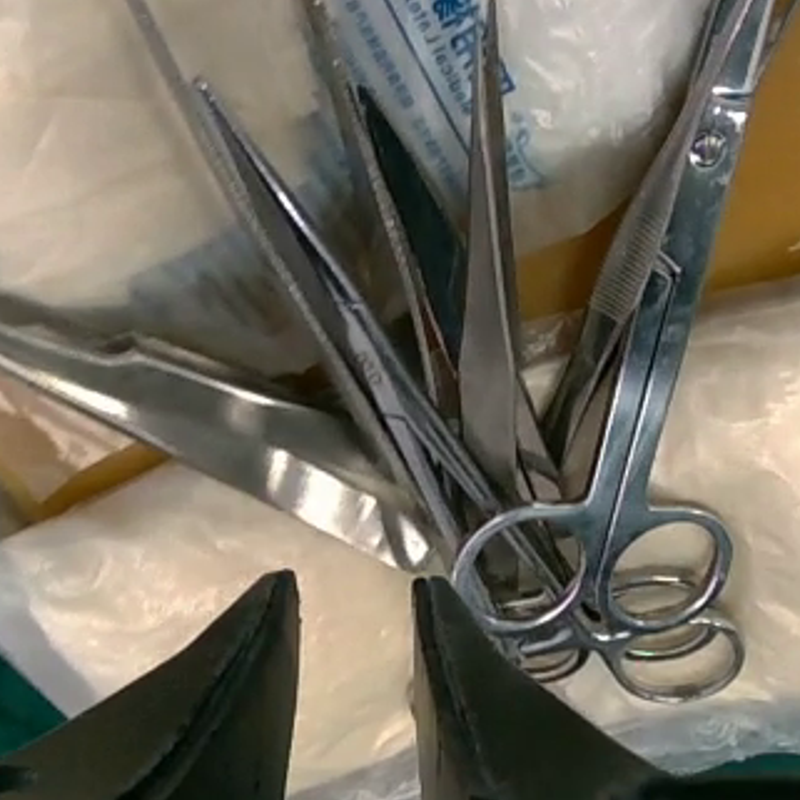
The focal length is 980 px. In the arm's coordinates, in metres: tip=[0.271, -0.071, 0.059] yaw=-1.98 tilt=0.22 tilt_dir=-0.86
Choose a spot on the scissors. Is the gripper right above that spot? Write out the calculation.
Scissors: pixel (614, 514)
Going straight down, the gripper lands at: (349, 477)
Gap right in the picture ≈ 0.047 m
Gap up in the picture ≈ -0.008 m
Picture right, in the arm's axes = (cos(yaw), sin(yaw)) = (cos(-1.98), sin(-1.98)) = (-0.398, -0.917)
Picture up, in the arm's axes = (-sin(yaw), cos(yaw)) = (0.917, -0.398)
Move = gap right × picture right + gap up × picture up = 0.047 × (-0.398, -0.917) + (-0.008) × (0.917, -0.398) = (-0.026, -0.040) m
New position = tip + move = (0.271, -0.071) + (-0.026, -0.040) = (0.245, -0.111) m
Distance to move = √((-0.026)² + (-0.040)²) = 0.048 m
Lined up (within 0.02 m)? 0.048 ≥ 0.02, so no
